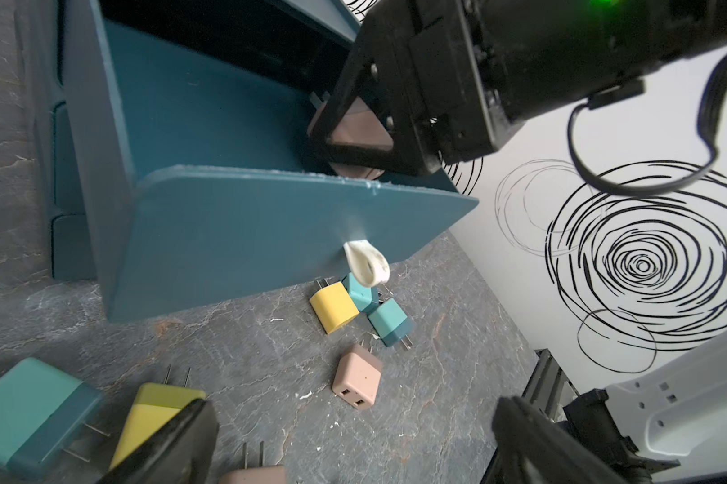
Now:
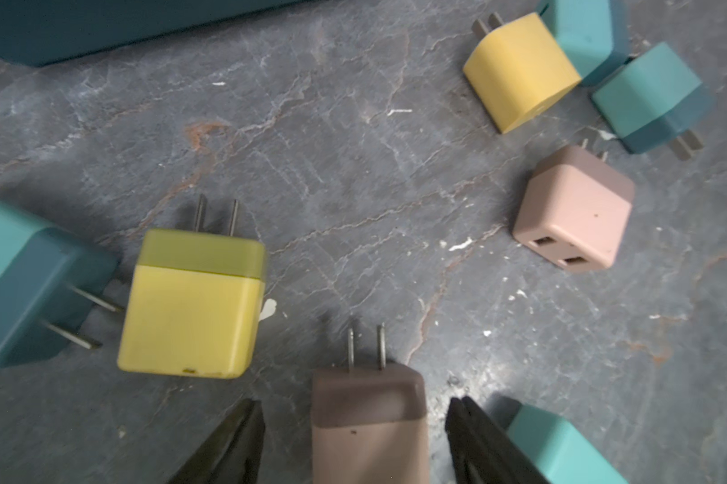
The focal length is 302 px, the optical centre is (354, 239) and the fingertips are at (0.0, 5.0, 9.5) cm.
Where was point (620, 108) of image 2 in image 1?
[378, 324]
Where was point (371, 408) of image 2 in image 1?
[259, 483]
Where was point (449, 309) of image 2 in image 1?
[298, 434]
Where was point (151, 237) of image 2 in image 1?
[146, 387]
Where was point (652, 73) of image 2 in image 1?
[387, 312]
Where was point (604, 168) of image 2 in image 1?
[368, 354]
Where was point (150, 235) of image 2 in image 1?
[145, 386]
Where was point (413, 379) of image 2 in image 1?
[280, 467]
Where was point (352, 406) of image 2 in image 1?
[248, 483]
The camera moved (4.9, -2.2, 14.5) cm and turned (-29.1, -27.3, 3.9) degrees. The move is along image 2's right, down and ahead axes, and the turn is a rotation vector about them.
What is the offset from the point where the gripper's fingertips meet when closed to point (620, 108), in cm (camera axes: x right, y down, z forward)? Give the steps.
Match in image 1: (378, 324)
Lens distortion: small
Corrected for the turn = (378, 324) rotated by (29.1, 27.3, -3.9) degrees = (545, 157)
Parallax in x = 545 - 620 = -75 px
Pixels from centre = 545 - 354 = 191 px
Depth = (focal length × move right - pixels from centre × move ahead) / parallax = (302 × 4.9 - 191 × 14.5) / (-75) = (1479.8 - 2769.5) / (-75) = -1289.7 / (-75) = 17.2 cm
Right of the camera ≈ 15.2 cm
Down from the camera ≈ -7.1 cm
From the fingertips = (right, down, depth) - fingertips = (15.2, -7.1, 17.2) - (0.0, 5.0, 9.5) = (15.2, -12.1, 7.7) cm
Would closing now pinch that exact spot? no
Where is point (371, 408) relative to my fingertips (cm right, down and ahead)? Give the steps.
Match in image 1: (259, 483)
Lens distortion: small, but non-square pixels can throw off triangulation
Depth by eye ≈ 10.7 cm
Right of the camera ≈ 0.6 cm
Down from the camera ≈ 5.6 cm
From the fingertips = (right, down, depth) - fingertips = (0.6, 5.6, 10.7) - (0.0, 5.0, 9.5) = (0.6, 0.6, 1.2) cm
Would closing now pinch that exact spot? maybe
